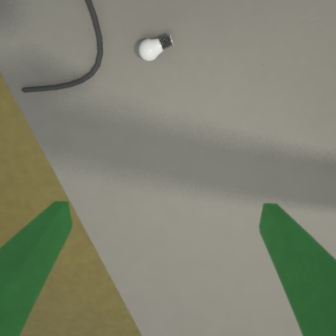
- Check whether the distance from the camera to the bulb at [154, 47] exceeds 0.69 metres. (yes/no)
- No
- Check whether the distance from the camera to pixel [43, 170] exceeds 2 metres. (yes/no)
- No
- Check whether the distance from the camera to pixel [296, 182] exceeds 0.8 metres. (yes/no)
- No
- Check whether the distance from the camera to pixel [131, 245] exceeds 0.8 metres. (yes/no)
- No
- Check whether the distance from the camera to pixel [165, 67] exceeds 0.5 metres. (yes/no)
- No
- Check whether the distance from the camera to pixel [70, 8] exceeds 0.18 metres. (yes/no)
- Yes
